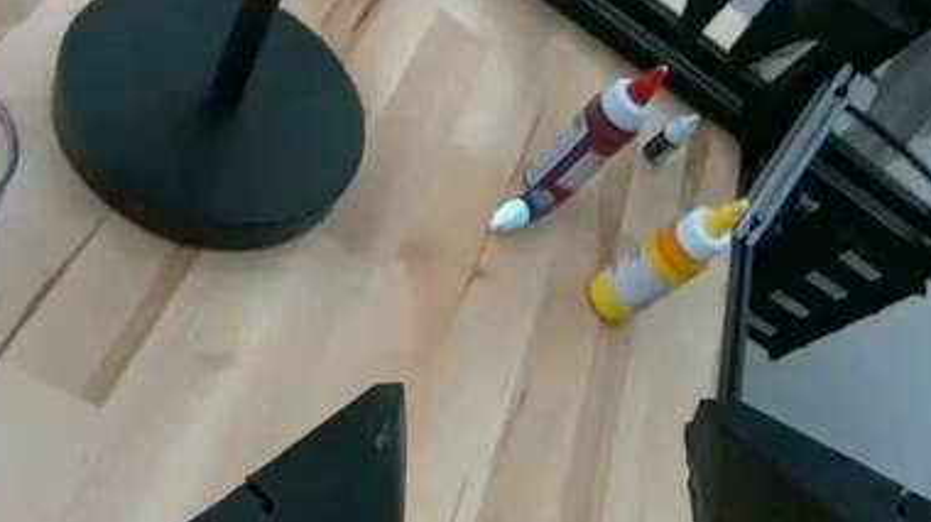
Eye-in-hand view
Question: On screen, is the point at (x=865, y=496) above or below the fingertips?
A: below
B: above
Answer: A

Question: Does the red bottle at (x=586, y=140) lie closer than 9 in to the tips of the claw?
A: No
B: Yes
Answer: A

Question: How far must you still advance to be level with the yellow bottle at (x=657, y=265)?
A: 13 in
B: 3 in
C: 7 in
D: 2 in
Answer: A

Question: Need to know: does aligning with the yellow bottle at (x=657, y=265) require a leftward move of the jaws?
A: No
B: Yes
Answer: A

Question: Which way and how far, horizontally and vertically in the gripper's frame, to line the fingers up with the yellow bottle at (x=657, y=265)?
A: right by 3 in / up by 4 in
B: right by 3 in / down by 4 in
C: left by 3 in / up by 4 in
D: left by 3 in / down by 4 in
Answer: B

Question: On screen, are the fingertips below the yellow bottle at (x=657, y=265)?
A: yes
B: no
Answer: A

